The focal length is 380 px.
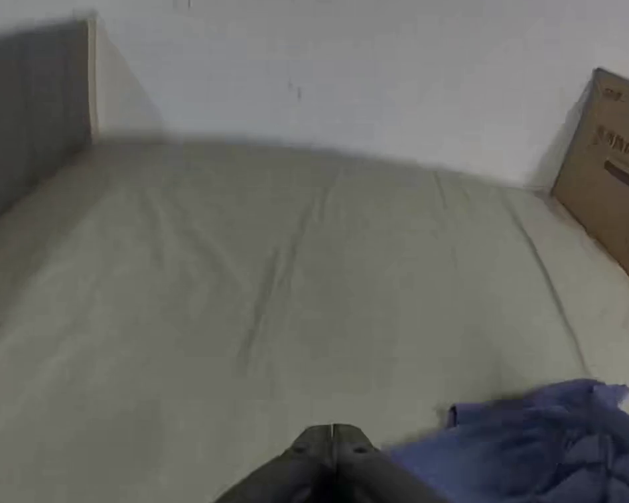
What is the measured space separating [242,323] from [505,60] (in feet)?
3.368

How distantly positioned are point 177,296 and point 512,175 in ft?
3.647

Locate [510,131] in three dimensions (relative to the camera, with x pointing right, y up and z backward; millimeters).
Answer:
(609, 387, -1046)

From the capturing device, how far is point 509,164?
1109 mm

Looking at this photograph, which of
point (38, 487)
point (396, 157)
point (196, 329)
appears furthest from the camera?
point (396, 157)

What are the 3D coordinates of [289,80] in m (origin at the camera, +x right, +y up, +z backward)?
(-0.071, 0.466, -0.965)

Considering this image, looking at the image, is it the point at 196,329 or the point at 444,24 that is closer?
the point at 196,329

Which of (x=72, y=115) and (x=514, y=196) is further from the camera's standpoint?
(x=514, y=196)

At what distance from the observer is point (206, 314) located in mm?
452

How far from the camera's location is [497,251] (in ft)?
2.325

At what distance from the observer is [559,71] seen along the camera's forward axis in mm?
926

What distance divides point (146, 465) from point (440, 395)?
32.2cm

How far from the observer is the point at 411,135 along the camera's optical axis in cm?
105.8

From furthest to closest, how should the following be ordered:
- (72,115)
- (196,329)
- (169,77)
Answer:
(169,77), (72,115), (196,329)

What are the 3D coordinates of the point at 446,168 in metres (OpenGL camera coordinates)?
(0.408, 0.262, -1.115)

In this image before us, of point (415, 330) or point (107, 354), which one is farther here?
point (415, 330)

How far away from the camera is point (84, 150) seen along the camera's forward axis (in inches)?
34.15

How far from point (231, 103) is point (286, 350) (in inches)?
31.46

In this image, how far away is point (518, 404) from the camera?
15.20 inches

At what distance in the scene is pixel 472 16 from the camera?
85.6cm

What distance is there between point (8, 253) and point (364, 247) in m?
0.602

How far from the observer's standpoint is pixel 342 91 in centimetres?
98.5

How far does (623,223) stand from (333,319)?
912 millimetres
